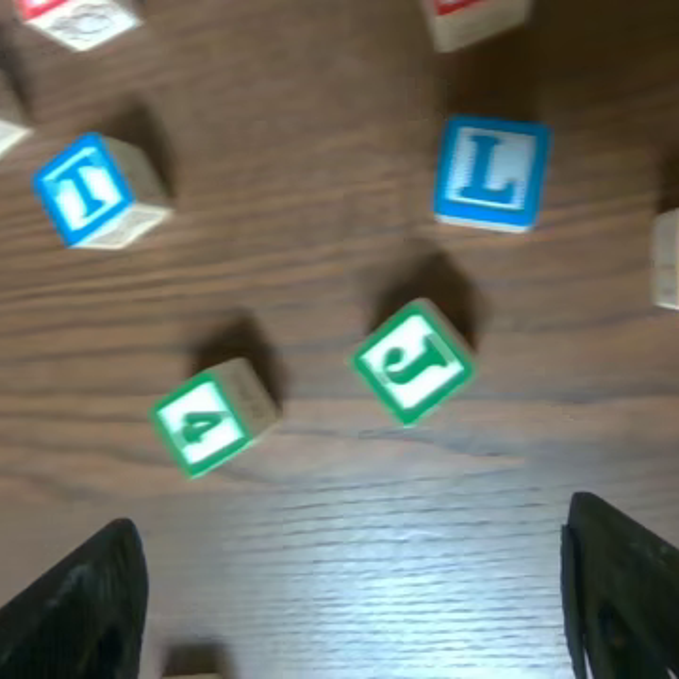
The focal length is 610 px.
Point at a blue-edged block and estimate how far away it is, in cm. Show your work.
Location: (99, 187)
Edges: (53, 221), (150, 163)
Span in pixels = √((150 - 53)² + (221 - 163)²) = 113 px
True span ≈ 4.2 cm
Distance from the camera = focal length · true span / span in pixels = 610 · 4.2 / 113 = 22.7 cm
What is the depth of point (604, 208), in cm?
20.4
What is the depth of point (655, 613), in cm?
6.8
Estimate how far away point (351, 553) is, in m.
0.237
